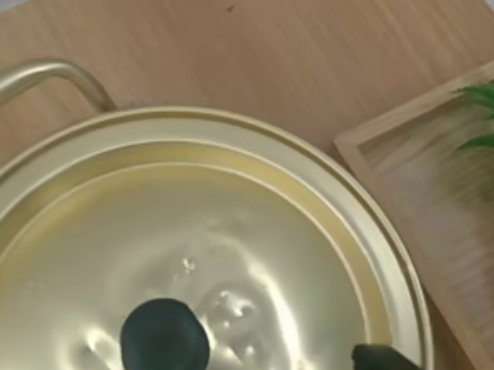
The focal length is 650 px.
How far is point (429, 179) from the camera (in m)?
0.302
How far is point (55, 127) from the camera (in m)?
0.312
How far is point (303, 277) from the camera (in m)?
0.221
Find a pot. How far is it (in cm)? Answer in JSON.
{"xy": [167, 279], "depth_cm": 21.6}
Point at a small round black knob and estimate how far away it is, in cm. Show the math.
Location: (162, 334)
Edge pixels: (122, 347), (208, 347)
Size in pixels = 208 - 122 = 86 px
True size: about 2.6 cm
Distance from the camera = focal length * true size / size in pixels = 650 * 2.6 / 86 = 19.7 cm
